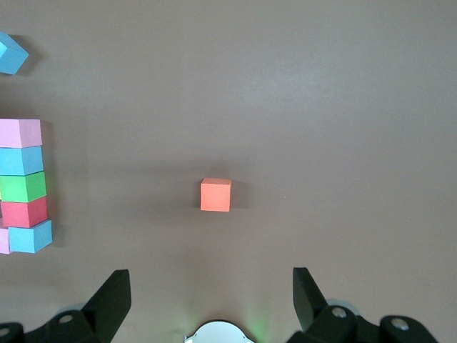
Question: Is the gripper going to be short of the orange cube near (215, 189) even after moving 30 inches in the direction it points? Write 1 for yes and 0 for no.
Answer: 0

